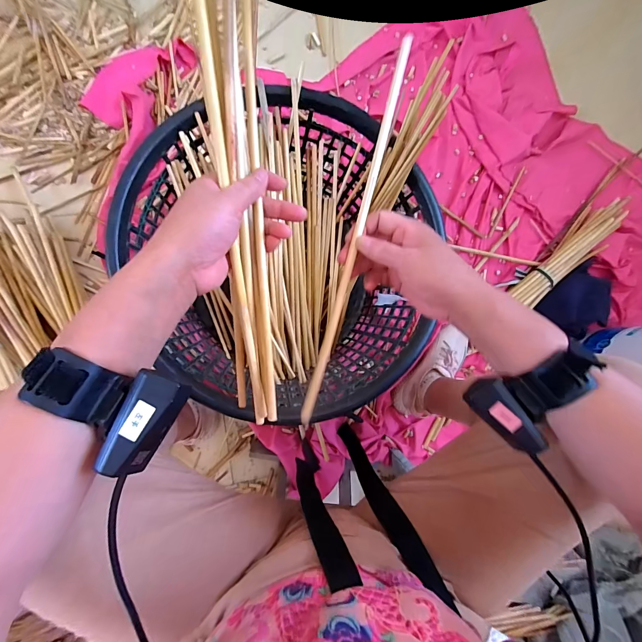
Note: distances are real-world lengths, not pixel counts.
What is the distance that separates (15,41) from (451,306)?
0.969 m

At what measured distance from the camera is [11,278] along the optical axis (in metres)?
0.589

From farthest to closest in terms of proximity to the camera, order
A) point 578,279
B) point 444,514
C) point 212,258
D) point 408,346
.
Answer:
point 578,279 > point 408,346 > point 444,514 > point 212,258

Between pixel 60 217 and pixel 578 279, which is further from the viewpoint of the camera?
pixel 578 279

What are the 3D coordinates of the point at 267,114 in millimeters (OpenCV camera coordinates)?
(-81, -311, 493)

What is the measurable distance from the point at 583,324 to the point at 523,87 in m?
0.584

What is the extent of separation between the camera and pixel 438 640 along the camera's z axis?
0.204m

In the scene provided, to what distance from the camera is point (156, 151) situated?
470 millimetres

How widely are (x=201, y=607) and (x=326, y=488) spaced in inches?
15.09

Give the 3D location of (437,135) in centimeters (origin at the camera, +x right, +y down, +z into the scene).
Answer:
(26.9, -42.8, 75.6)

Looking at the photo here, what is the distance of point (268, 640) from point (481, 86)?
1044 mm

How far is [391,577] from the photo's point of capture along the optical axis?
0.308 m

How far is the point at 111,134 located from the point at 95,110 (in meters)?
0.050

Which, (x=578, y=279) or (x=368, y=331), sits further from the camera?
(x=578, y=279)

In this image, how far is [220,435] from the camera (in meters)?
0.686

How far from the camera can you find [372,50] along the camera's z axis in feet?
2.511

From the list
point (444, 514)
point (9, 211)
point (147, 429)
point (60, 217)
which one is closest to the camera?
point (147, 429)

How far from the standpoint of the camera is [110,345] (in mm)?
216

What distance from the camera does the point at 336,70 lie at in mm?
754

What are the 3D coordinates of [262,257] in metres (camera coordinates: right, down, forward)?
(-0.053, -0.059, 0.301)

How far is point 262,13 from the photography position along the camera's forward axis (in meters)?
0.732

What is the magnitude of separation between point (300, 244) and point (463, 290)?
360 mm

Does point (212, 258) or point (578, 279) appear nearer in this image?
point (212, 258)
